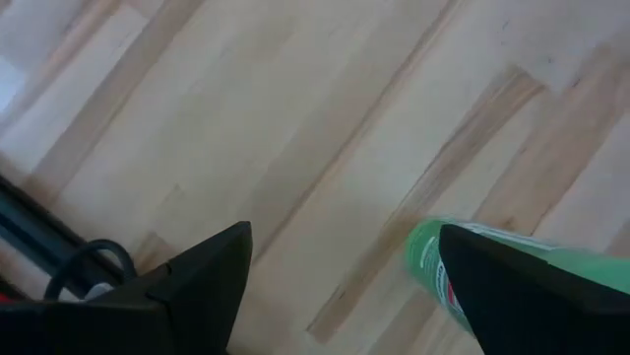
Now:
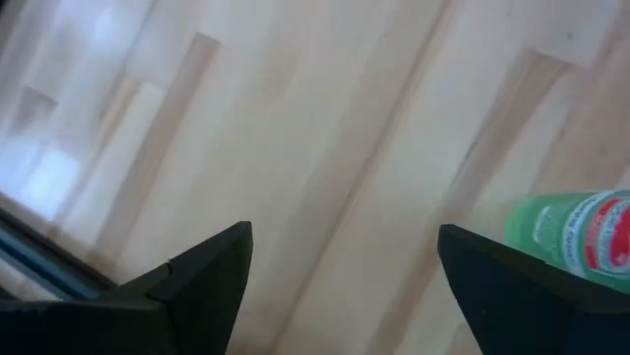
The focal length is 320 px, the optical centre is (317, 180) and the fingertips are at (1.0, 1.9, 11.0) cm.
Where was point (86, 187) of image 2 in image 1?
[31, 107]
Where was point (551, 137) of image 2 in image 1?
[513, 154]
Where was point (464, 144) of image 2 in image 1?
[435, 146]
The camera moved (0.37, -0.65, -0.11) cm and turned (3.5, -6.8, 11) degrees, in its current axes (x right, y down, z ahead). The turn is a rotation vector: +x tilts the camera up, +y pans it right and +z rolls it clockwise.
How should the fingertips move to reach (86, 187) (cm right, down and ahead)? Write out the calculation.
Match in image 1: (31, 107)
Lens distortion: small
With the camera's turn undone = (31, 107) rotated by (-3.5, 6.8, -11) degrees = (89, 180)
Parallax in y = 180 - 187 = -7 px, too small to triangulate
Depth by eye ≈ 25.6 cm
Right of the camera ≈ -18.8 cm
Down from the camera ≈ 0.6 cm
From the fingertips = (right, down, depth) - fingertips = (-18.8, 0.6, 25.6) - (1.0, 1.9, 11.0) = (-19.8, -1.3, 14.6) cm
Between the fingers? no
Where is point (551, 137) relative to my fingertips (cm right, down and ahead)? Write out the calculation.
Match in image 1: (513, 154)
Lens distortion: small
With the camera's turn undone = (513, 154) rotated by (-3.5, 6.8, -11) degrees = (560, 129)
Parallax in x = 560 - 551 = 9 px, too small to triangulate
Depth by eye ≈ 19.9 cm
Right of the camera ≈ 14.8 cm
Down from the camera ≈ -2.7 cm
From the fingertips = (right, down, depth) - fingertips = (14.8, -2.7, 19.9) - (1.0, 1.9, 11.0) = (13.8, -4.6, 8.9) cm
Between the fingers? no
